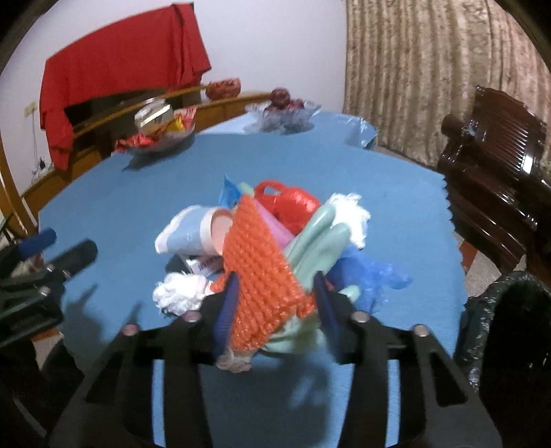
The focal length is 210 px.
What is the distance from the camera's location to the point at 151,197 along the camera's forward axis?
391 mm

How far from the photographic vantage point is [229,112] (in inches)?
48.91

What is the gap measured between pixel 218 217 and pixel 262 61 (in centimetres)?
189.1

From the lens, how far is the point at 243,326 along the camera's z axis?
12.7 centimetres

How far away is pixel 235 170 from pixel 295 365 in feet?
1.293

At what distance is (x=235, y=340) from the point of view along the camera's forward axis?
0.125 meters

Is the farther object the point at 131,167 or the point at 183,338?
the point at 131,167

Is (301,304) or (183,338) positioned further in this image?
(301,304)

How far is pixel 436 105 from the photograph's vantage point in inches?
50.34

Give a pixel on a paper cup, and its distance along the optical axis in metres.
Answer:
(186, 234), 0.199 metres

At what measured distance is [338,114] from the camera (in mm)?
912

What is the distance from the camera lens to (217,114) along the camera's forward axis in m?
1.208

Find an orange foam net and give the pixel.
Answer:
(261, 275)

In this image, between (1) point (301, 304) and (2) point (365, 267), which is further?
(2) point (365, 267)

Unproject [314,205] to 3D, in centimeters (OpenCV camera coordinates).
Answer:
(3.7, -2.0, 20.6)

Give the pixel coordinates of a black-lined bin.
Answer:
(509, 338)

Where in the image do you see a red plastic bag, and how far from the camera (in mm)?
[293, 203], 208 mm

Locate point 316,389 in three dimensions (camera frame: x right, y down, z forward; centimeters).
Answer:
(3.4, 13.9, 13.8)

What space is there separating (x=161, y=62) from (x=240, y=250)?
144.4 cm

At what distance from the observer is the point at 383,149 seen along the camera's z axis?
192.6cm

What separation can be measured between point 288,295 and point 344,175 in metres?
0.347
